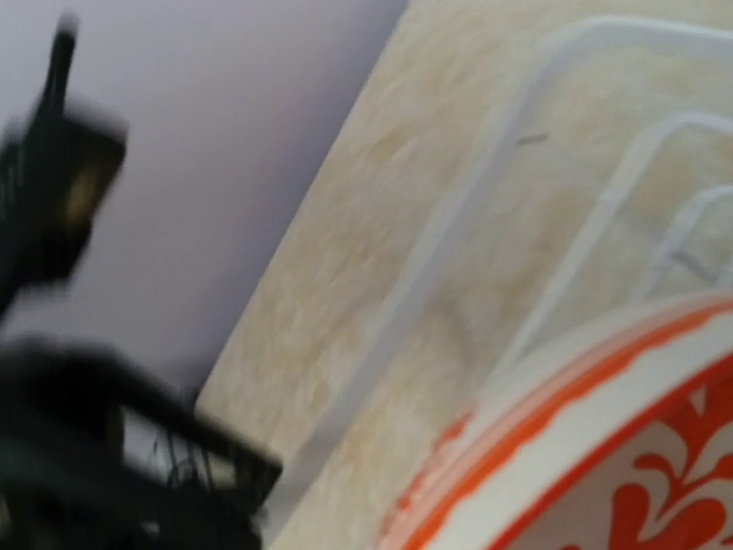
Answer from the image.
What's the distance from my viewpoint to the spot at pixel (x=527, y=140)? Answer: 0.313 metres
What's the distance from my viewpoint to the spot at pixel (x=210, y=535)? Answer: 0.130 metres
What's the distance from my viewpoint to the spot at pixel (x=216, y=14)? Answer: 0.480 metres
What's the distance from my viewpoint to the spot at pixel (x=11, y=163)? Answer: 0.135 metres
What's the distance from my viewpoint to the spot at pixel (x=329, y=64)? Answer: 0.536 metres
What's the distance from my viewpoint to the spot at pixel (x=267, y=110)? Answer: 0.528 metres
